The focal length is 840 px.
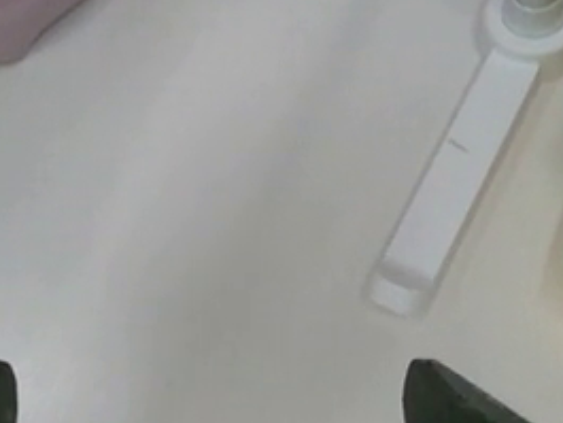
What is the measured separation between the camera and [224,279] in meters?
0.470

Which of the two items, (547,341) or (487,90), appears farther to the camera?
(487,90)

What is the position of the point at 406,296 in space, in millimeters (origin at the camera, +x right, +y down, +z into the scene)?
(63, 43, 423)

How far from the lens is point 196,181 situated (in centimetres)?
49.8

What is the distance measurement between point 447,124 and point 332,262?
0.105 metres

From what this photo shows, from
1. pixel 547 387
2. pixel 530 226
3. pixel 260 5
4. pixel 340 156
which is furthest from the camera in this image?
pixel 260 5

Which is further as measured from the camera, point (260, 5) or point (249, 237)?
point (260, 5)

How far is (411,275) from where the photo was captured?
433 millimetres

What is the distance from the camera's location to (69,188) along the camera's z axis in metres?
0.510

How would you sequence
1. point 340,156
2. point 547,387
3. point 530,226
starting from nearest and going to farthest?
1. point 547,387
2. point 530,226
3. point 340,156

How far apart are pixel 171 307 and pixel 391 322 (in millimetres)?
124

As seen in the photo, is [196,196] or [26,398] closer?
[26,398]

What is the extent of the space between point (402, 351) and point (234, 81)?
0.197 metres

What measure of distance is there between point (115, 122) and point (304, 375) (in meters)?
0.202

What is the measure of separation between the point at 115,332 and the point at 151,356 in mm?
27

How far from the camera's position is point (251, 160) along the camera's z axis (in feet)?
1.632

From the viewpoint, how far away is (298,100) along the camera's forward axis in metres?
0.508

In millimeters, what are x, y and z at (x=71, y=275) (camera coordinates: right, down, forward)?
(-125, 38, 486)

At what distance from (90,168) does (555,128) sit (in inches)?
10.78

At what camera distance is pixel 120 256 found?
0.486m

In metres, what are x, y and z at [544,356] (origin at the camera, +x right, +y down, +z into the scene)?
(0.133, 0.074, 0.427)

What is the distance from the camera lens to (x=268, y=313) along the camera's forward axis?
1.505 feet

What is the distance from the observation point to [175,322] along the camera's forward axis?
18.28 inches
